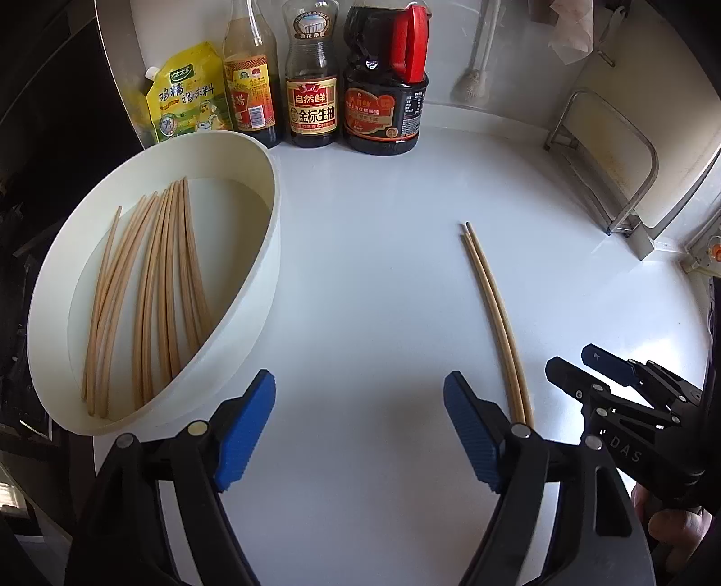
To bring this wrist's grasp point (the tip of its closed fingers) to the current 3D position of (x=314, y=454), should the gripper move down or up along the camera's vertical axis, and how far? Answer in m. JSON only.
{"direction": "down", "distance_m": 0.068}

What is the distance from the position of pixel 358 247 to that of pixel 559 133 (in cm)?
47.2

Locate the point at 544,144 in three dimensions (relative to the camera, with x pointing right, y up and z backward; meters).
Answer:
(0.351, 0.301, -0.374)

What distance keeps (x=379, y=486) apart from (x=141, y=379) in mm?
190

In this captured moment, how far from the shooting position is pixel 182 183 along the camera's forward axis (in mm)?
245

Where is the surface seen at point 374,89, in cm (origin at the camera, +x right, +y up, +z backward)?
(1.5, 22.7, -23.0)

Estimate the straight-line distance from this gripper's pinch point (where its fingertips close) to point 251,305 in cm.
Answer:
6.8

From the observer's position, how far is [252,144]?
0.194 metres

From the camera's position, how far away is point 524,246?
0.845ft

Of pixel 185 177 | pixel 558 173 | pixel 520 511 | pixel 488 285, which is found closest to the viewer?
pixel 520 511

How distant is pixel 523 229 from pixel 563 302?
9.6cm

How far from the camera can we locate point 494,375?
0.641 ft

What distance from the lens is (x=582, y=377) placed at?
126 millimetres

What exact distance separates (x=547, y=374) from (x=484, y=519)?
118 mm

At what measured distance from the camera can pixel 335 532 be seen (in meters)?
0.139

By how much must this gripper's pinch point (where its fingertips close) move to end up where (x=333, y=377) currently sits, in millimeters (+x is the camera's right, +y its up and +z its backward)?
(-19, -19, -61)

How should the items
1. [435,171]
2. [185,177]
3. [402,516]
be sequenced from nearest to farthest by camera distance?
1. [402,516]
2. [185,177]
3. [435,171]

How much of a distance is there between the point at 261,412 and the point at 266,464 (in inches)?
3.73

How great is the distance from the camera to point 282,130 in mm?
310

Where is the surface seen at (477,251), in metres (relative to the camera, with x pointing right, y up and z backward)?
(0.112, 0.048, -0.244)

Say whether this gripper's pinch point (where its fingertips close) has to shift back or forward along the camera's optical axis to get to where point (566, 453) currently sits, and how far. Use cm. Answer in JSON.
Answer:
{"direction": "back", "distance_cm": 7.0}

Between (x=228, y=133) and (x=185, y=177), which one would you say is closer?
(x=228, y=133)

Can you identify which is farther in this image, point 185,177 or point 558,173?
point 558,173

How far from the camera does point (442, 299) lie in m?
0.224

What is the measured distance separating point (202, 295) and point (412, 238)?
0.190 metres

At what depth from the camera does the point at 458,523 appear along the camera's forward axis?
0.142 meters

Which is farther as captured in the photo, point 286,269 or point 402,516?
point 286,269
